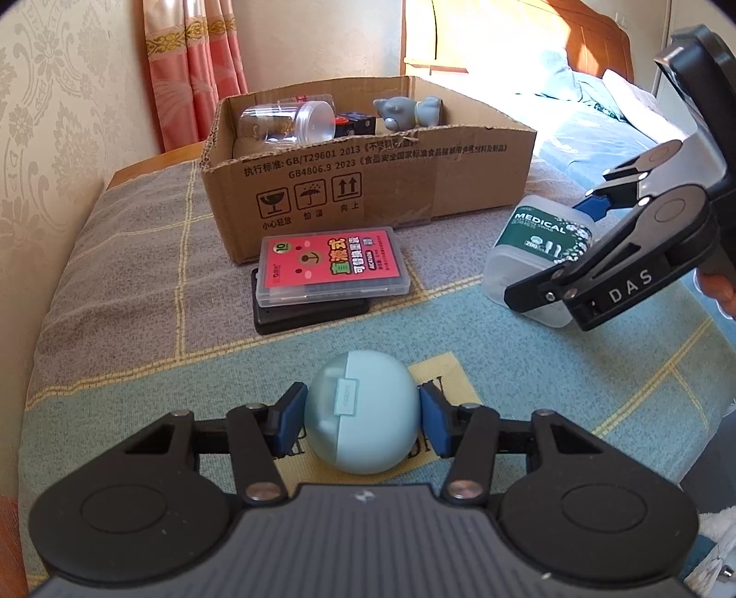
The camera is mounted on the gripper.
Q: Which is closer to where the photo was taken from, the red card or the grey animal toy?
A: The red card
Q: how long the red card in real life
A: 7.8 cm
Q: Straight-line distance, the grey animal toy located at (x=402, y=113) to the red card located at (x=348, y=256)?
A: 22.7 cm
